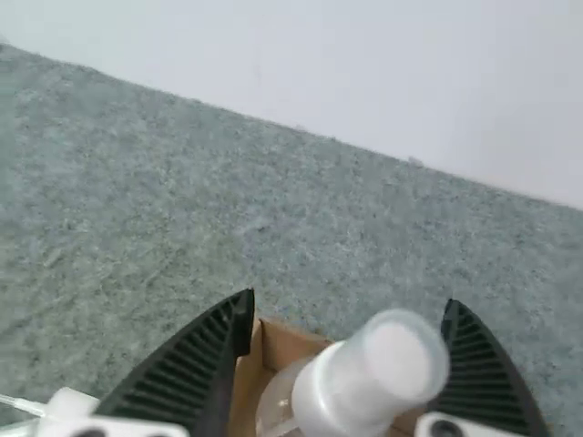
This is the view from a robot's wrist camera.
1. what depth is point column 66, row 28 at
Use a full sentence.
The camera sees point column 66, row 28 at a depth of 46.1 cm.
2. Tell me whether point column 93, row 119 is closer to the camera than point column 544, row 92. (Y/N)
N
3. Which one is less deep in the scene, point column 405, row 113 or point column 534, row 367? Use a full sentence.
Between point column 405, row 113 and point column 534, row 367, the one more in the foreground is point column 534, row 367.
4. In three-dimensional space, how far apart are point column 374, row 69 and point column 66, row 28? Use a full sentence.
Taking depth into account, point column 374, row 69 and point column 66, row 28 are 34.6 cm apart.
